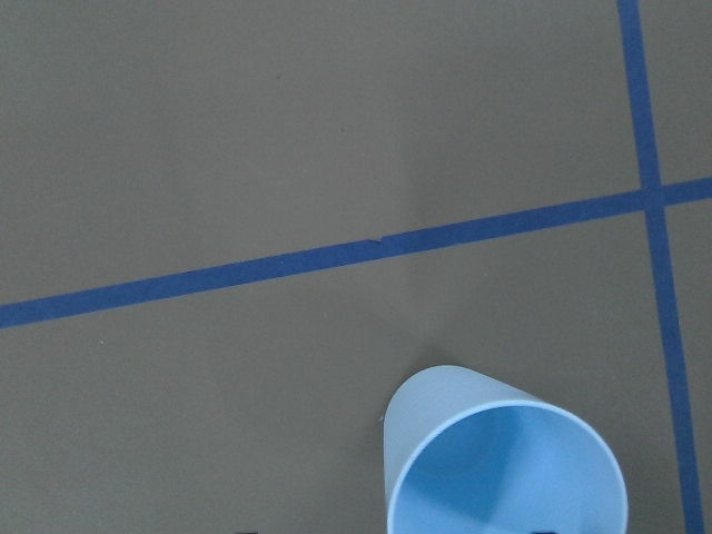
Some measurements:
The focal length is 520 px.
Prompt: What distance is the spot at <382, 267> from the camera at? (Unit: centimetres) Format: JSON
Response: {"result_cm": 23.6}

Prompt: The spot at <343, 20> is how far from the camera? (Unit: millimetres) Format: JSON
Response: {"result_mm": 226}

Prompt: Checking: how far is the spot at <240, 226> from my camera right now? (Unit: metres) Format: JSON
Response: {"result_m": 0.229}

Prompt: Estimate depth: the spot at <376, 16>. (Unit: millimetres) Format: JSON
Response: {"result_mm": 227}

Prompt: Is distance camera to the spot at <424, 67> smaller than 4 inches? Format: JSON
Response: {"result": false}

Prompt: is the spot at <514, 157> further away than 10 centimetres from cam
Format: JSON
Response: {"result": true}

